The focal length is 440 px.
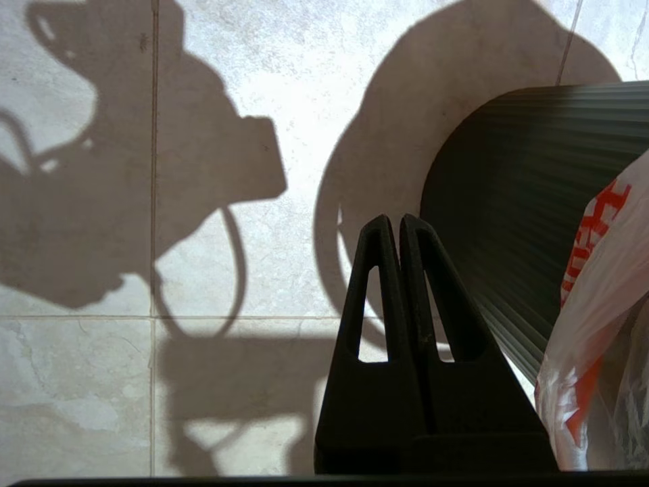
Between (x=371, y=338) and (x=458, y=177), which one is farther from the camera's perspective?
(x=371, y=338)

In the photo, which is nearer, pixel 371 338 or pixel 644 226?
pixel 644 226

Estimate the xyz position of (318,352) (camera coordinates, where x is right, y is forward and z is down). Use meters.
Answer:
(-0.006, 0.394, 0.097)

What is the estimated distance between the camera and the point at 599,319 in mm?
135

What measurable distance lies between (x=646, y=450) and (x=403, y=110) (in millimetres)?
269

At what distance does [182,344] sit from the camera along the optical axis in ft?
1.20

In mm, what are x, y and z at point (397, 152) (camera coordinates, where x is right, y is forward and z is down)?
(58, 345, -72)

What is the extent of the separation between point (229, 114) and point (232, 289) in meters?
0.13

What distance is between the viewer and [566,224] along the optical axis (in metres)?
0.20

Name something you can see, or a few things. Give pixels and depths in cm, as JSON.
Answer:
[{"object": "round black ribbed plastic bin", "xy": [506, 203], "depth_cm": 25.4}]

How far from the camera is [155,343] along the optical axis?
36.0cm

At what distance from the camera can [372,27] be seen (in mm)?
311

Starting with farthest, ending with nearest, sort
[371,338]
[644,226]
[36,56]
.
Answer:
[371,338], [36,56], [644,226]

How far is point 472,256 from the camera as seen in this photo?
281 millimetres

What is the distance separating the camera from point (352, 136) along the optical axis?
13.16 inches

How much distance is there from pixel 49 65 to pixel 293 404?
320 millimetres

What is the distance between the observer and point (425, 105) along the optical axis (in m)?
0.34

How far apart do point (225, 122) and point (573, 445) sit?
0.908 ft
